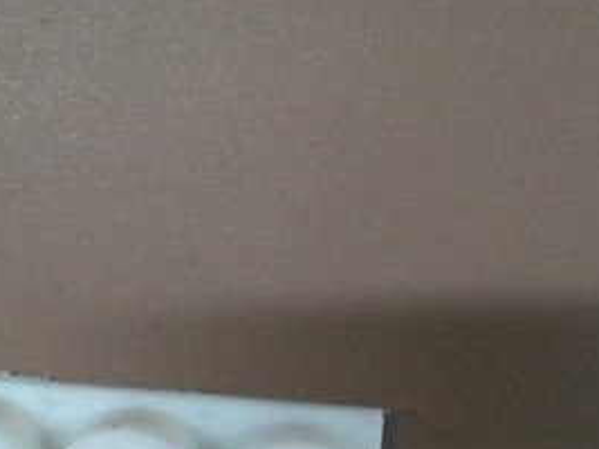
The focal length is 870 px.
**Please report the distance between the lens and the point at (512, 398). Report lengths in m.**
0.174

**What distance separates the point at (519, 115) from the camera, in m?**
0.173

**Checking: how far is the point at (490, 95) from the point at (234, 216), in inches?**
2.2

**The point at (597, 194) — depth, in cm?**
17.3

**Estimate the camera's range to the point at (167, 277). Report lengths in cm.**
17.4

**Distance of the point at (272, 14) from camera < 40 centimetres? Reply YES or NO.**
YES

